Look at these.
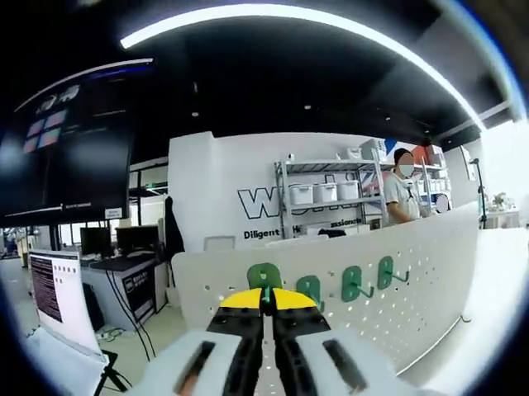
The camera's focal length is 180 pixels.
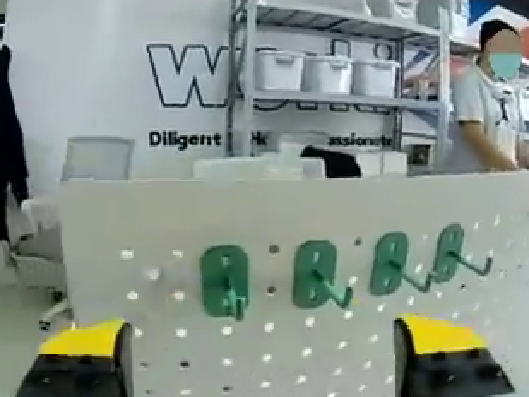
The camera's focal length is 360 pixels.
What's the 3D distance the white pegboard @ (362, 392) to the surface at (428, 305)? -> Approximately 0.09m
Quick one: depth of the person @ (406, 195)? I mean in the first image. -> Approximately 1.23m
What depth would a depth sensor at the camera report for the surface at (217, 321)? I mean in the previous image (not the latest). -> Approximately 0.07m
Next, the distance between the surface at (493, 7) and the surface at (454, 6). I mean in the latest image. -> Approximately 1.44m
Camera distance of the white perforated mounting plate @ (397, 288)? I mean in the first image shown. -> Approximately 0.17m
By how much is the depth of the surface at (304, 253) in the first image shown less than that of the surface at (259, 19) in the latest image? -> 2.21m
